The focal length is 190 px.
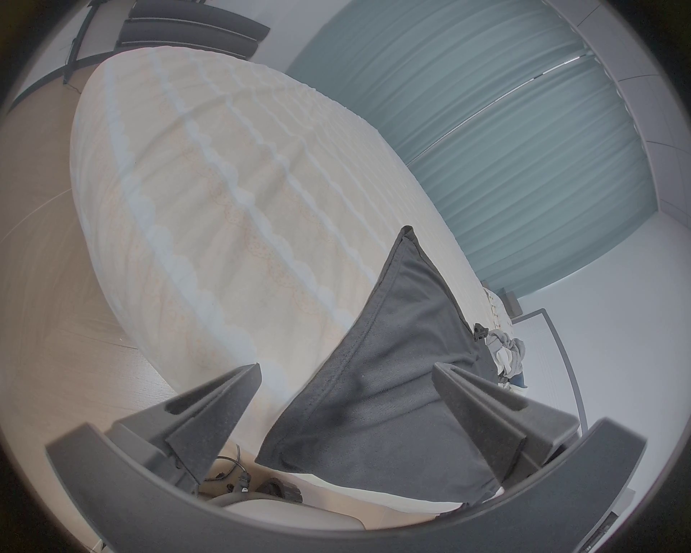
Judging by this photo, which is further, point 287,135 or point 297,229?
point 287,135

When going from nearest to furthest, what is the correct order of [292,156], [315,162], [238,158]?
[238,158], [292,156], [315,162]

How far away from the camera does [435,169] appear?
1298 millimetres

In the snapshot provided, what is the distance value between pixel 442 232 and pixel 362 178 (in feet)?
2.148

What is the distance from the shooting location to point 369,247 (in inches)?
9.79

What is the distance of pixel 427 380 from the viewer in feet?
0.666

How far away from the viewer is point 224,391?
0.197 feet

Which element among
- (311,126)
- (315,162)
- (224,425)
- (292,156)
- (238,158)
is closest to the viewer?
(224,425)

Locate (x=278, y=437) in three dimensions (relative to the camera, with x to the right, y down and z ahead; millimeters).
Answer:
(-41, 100, 91)

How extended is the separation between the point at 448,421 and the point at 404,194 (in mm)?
614

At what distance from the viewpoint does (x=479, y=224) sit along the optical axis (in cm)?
136.0

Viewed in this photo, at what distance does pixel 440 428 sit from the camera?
0.187 metres

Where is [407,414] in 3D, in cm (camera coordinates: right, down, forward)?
(6.4, 14.2, 16.1)

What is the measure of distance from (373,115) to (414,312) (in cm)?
174.3

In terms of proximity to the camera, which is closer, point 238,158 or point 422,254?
point 238,158

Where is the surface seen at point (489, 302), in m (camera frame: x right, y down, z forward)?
(1.156, 0.206, 1.259)

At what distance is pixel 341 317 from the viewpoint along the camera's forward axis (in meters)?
0.163

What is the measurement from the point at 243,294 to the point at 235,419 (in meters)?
0.075

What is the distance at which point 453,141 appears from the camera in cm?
112.7

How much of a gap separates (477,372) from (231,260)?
530 mm

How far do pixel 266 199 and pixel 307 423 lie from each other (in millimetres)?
182

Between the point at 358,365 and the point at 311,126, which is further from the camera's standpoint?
the point at 311,126

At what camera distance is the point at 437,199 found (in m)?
1.414
